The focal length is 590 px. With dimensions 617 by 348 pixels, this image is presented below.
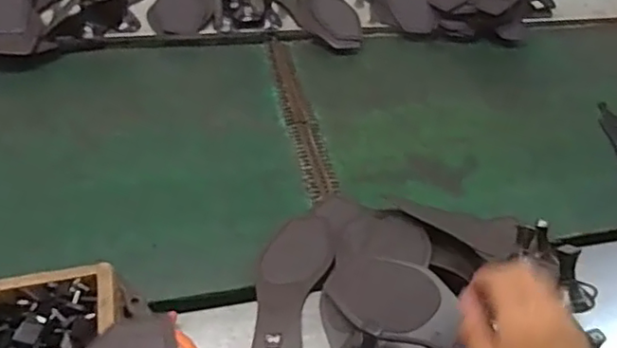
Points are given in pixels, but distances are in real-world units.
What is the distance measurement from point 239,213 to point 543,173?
44.3cm

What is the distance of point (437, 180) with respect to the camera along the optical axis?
0.818m

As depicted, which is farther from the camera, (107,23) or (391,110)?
(107,23)

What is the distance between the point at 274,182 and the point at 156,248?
175mm

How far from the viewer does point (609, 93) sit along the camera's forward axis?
1.022 m

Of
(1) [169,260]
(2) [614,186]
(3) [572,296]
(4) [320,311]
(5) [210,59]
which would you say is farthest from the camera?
(5) [210,59]

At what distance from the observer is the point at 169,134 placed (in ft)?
2.856

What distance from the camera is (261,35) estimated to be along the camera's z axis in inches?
42.83

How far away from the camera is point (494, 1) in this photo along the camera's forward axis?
1.113 metres

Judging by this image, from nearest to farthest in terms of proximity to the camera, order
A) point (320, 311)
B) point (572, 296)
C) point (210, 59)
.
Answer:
point (572, 296), point (320, 311), point (210, 59)

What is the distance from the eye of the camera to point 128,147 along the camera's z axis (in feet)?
2.780

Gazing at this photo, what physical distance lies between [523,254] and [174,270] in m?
0.382

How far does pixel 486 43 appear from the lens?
1109 millimetres

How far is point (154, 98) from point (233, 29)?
0.742 feet

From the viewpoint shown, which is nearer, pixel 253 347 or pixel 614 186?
pixel 253 347

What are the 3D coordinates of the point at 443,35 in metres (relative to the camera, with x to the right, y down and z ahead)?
(0.256, -0.263, 1.126)

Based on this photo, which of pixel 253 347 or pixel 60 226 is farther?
pixel 60 226

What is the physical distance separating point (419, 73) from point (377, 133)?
0.651ft

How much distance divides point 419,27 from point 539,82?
247 millimetres

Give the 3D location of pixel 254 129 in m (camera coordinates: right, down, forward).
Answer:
(-0.077, -0.064, 0.884)

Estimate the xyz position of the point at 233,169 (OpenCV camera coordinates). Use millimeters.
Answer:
(-100, -6, 818)

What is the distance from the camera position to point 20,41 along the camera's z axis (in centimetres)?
100.2

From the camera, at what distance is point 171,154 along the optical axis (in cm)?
83.6
